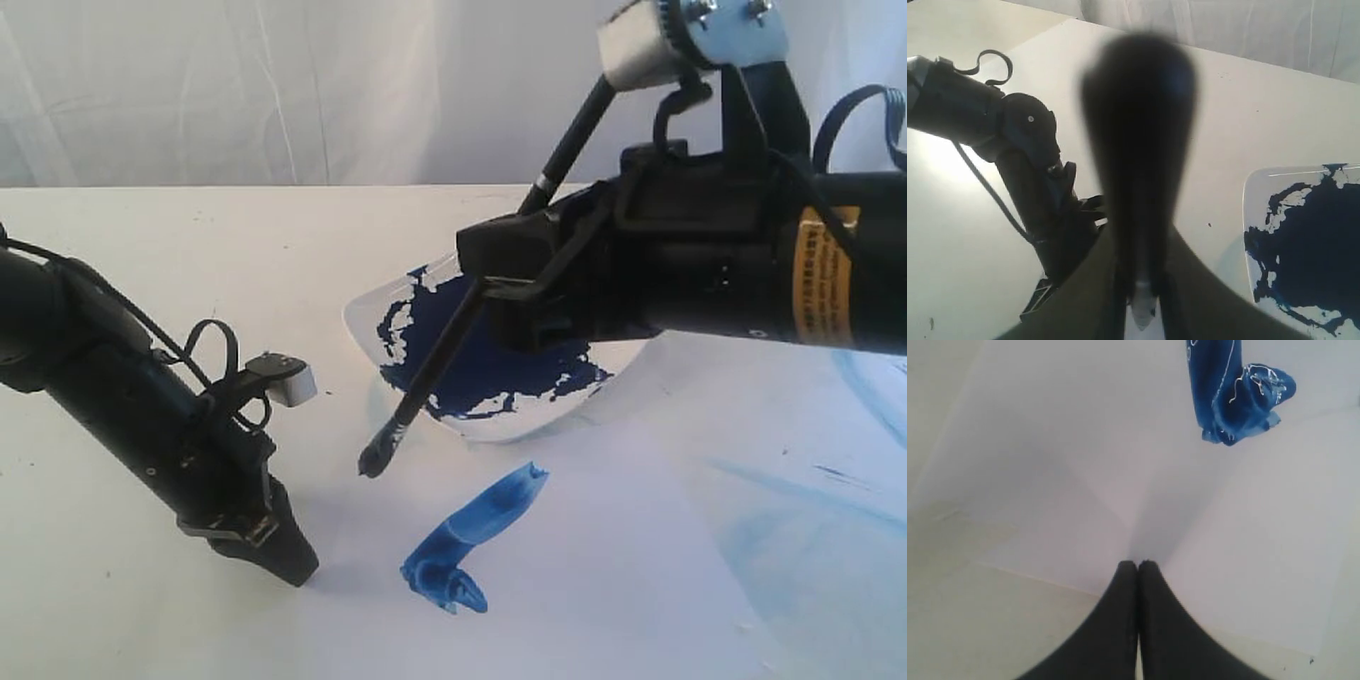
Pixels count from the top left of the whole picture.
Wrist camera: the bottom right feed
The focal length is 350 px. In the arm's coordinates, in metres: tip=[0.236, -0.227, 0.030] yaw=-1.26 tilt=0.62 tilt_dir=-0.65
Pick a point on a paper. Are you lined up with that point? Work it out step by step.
Paper: pixel (1083, 481)
Spot straight below the gripper: (1122, 580)
Offset right in the image ≈ -0.016 m
Offset up in the image ≈ 0.037 m
Image right, in the arm's axes = (cos(yaw), sin(yaw)) = (cos(-1.26), sin(-1.26)) = (0.306, -0.952)
Image up, in the arm's axes = (-sin(yaw), cos(yaw)) = (0.952, 0.306)
Move = offset right × image right + offset up × image up = -0.016 × (0.306, -0.952) + 0.037 × (0.952, 0.306) = (0.030, 0.027) m
Goal = tip + move = (0.236, -0.227) + (0.030, 0.027) = (0.266, -0.200) m
Length of the move = √(0.030² + 0.027²) = 0.040 m
Lined up (within 0.02 m)? 0.040 ≥ 0.02, so no
